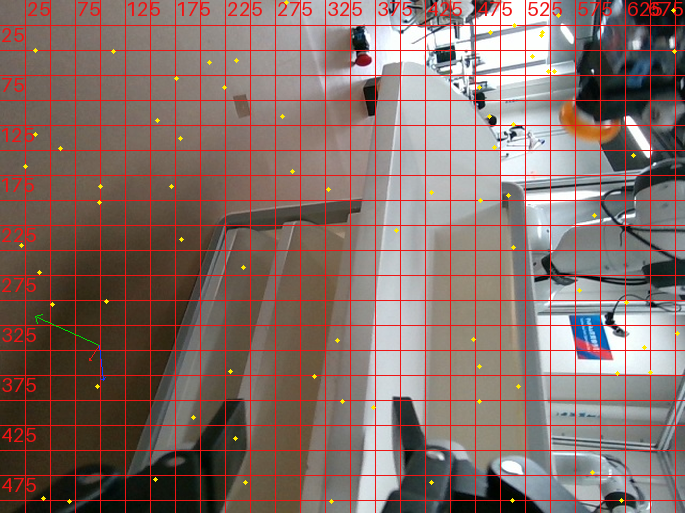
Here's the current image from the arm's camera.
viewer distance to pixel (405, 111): 25.1 centimeters.
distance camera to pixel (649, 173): 57.5 centimeters.
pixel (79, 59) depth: 28.5 centimeters.
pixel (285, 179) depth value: 56.0 centimeters.
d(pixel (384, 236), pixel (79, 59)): 25.9 centimeters.
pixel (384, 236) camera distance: 18.8 centimeters.
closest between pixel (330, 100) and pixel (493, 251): Pixel (493, 251).
